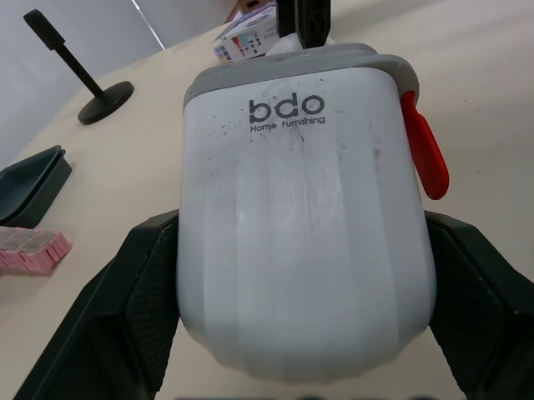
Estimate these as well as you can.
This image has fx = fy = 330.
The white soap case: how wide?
The real-world width of the white soap case is close to 5.7 cm.
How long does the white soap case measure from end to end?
The true length of the white soap case, not its pixel size, is 8.4 cm.
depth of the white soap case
The white soap case has a depth from the camera of 7.2 cm.
